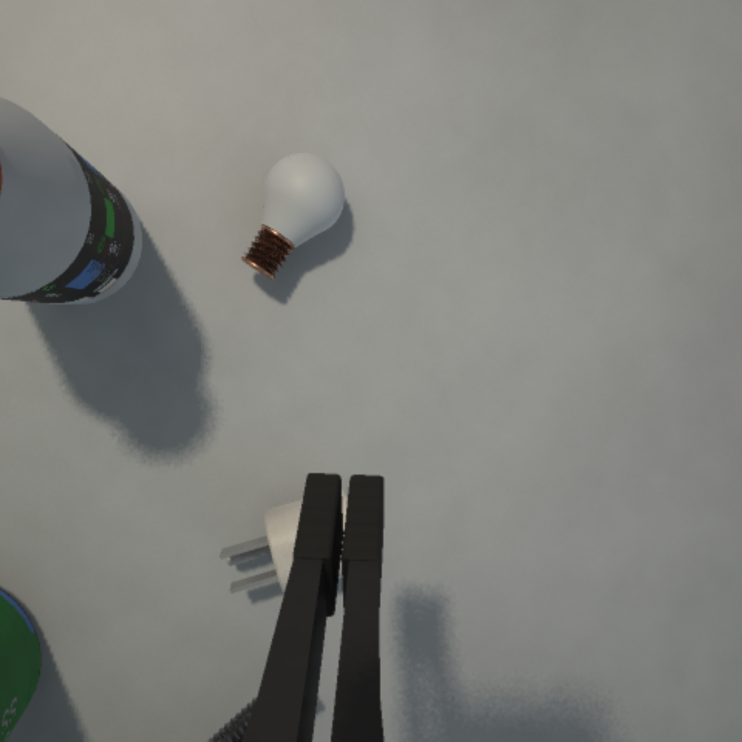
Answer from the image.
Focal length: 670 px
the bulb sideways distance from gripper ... 0.027 m to the left.
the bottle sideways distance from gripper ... 0.072 m to the left.
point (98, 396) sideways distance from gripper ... 0.098 m to the left.
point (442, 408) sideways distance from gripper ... 0.026 m to the right.
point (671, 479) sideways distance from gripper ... 0.123 m to the right.
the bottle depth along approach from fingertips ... 0.038 m.
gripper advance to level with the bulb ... 0.117 m.
